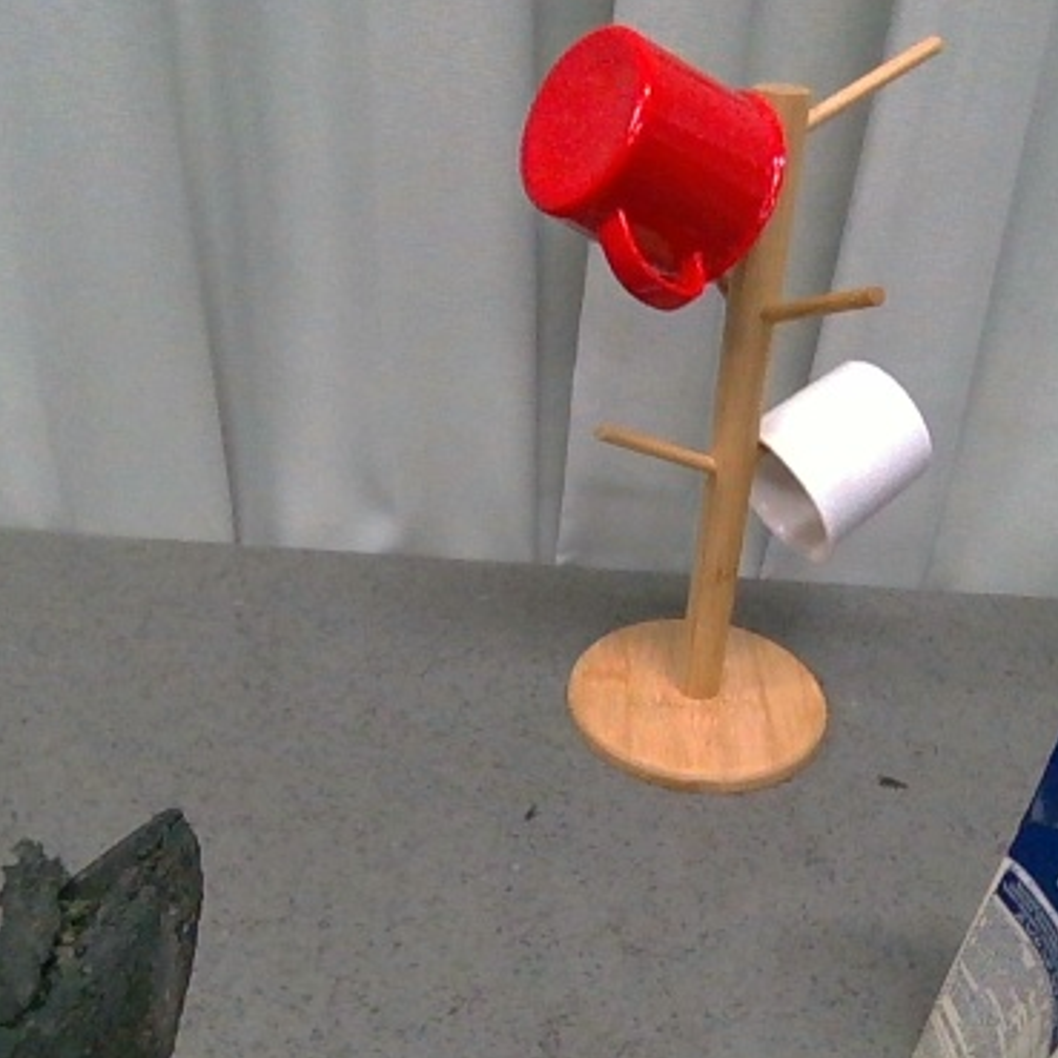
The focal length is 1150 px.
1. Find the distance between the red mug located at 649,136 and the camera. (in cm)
37.4
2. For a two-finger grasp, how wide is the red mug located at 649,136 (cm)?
9.2
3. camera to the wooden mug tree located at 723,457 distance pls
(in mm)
499
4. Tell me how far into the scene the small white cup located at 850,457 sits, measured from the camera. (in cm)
50.1
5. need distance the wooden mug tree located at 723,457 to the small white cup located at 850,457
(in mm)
56
